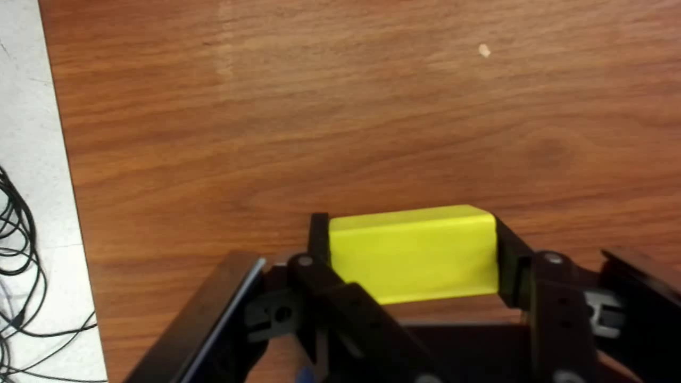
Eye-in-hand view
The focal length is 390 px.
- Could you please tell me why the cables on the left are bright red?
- They aren't red; they're black.
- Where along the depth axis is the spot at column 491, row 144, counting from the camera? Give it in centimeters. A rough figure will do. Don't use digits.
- Eighteen centimetres.
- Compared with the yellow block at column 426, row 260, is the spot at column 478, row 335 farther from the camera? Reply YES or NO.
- NO.
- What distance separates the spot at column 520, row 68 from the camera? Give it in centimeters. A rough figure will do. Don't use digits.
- Seventeen centimetres.
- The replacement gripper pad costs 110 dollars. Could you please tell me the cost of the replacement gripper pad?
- 110 dollars
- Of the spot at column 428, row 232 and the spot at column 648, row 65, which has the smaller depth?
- The spot at column 428, row 232.
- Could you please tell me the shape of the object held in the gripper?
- A rectangular block
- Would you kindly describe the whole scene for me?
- A black gripper reaches in from the bottom of the view and holds a bright object between its fingers. Below it is a brown wood-grain surface, with a pale area and a tangle of dark cables off to the left.
